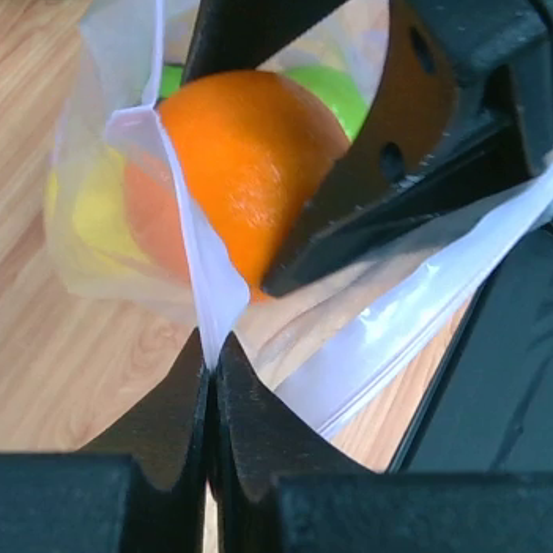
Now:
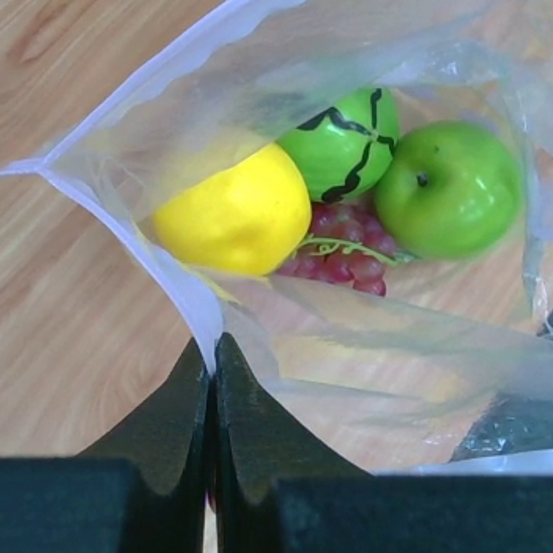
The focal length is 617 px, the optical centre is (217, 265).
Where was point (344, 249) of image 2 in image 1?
moved
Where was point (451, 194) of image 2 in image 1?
hidden
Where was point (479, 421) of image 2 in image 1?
[408, 431]
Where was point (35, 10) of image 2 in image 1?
out of view
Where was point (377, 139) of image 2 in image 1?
moved
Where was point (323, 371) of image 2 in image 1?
hidden
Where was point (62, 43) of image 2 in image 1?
out of view
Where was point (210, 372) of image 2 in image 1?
on the gripper
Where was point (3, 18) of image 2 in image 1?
out of view
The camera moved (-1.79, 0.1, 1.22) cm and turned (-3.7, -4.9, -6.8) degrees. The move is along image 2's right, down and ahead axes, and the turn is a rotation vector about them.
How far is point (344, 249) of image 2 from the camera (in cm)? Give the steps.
Same point in image 1: it moved, so can't triangulate
Estimated depth ≈ 34.6 cm
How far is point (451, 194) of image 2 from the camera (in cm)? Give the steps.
Same point in image 1: hidden, so can't triangulate
Estimated depth ≈ 32.9 cm
